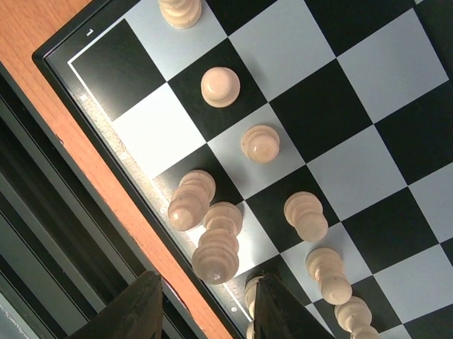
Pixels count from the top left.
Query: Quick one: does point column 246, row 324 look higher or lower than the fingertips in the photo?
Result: lower
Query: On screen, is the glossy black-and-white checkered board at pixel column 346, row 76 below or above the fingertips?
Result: above
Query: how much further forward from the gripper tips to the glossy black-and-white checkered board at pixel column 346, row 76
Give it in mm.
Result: about 58 millimeters
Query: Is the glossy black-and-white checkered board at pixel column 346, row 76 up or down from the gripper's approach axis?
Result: up
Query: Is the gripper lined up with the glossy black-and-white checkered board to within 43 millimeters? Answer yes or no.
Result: no
